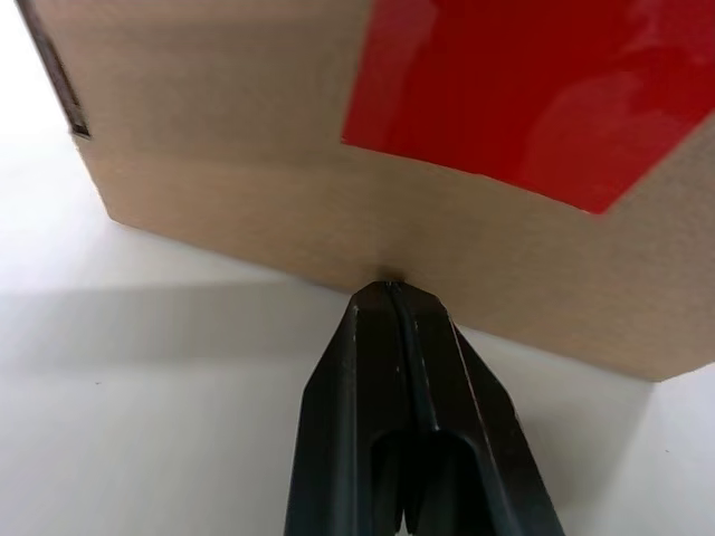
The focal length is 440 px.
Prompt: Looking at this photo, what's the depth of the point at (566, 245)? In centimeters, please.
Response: Along the camera's viewing axis, the point at (566, 245) is 7.3cm out.

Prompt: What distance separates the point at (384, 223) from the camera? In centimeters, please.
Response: From where the picture was taken, the point at (384, 223) is about 7.9cm away.

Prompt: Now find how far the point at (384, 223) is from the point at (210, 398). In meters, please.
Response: Measured point to point, the point at (210, 398) and the point at (384, 223) are 0.050m apart.

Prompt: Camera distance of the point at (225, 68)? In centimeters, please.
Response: The point at (225, 68) sits 6.3cm from the camera.

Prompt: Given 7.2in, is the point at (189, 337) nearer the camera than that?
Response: yes

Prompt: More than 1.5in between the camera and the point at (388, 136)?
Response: yes

